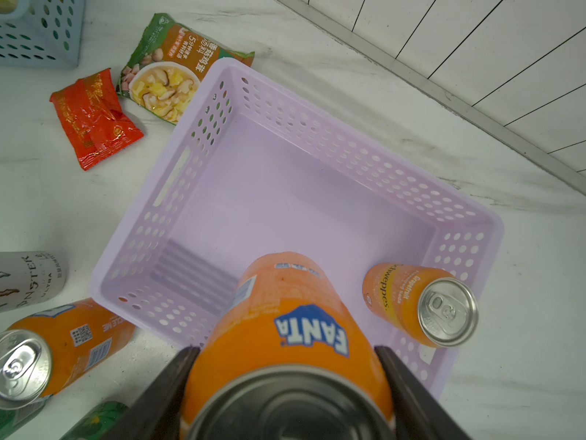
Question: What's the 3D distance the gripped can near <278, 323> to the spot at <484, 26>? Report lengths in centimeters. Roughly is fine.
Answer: Somewhere around 40 cm.

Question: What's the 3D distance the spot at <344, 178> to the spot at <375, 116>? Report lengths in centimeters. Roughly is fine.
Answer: Somewhere around 10 cm.

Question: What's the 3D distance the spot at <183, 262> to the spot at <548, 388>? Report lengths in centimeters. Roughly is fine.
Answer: Somewhere around 50 cm.

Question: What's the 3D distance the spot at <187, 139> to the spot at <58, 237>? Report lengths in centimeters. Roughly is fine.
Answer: Somewhere around 21 cm.

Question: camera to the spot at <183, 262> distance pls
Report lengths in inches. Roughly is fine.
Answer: That's 12 in.

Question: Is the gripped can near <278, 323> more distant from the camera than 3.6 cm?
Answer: Yes.

